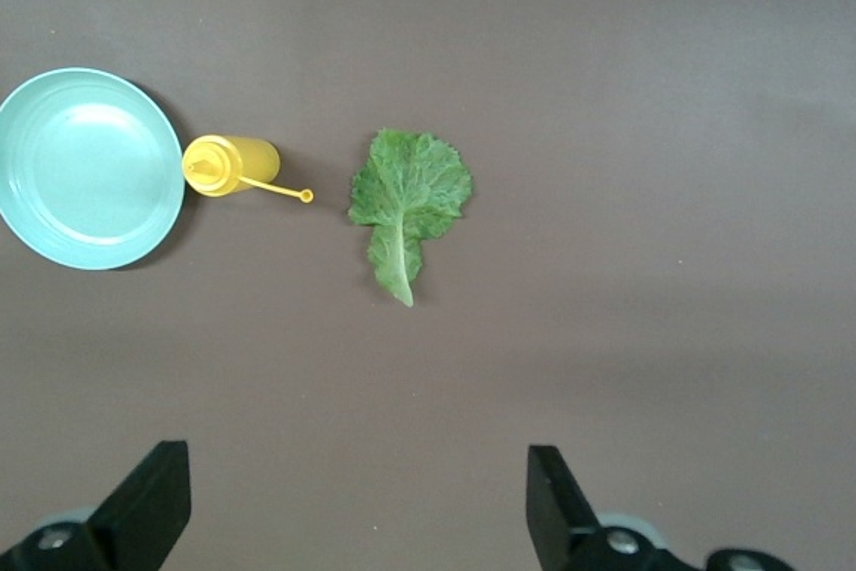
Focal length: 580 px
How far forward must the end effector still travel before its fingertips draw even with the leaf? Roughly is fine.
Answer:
420 millimetres
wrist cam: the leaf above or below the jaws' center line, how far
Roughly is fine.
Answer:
74 millimetres up
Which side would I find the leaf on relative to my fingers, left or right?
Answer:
right
